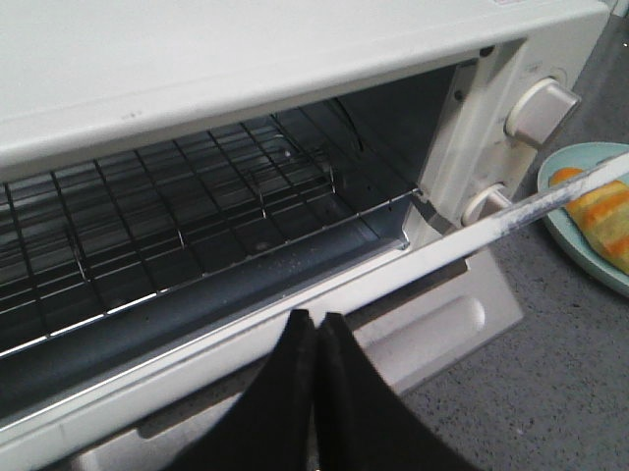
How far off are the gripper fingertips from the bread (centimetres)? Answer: ~33.1 cm
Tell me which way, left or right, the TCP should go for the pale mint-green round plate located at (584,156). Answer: right
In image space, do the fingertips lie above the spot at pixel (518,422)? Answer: yes
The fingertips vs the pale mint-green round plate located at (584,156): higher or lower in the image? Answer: lower
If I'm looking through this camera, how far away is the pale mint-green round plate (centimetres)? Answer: ~40.7 cm
